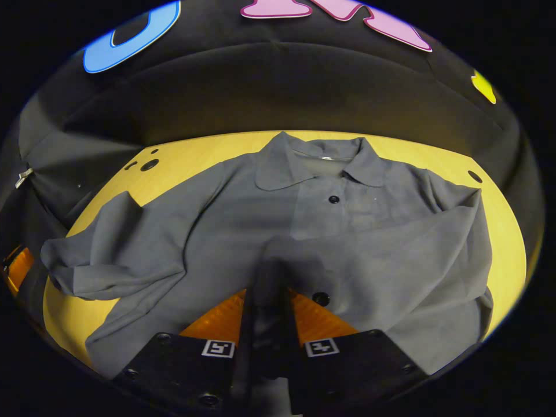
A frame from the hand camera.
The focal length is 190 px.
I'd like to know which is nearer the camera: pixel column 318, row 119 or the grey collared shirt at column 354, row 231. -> grey collared shirt at column 354, row 231
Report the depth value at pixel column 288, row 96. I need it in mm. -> 307
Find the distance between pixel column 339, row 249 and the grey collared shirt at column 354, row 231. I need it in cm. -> 3
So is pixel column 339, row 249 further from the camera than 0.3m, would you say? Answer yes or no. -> No.
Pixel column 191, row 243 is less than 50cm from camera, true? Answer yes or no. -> Yes.
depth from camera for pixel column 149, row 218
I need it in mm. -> 224
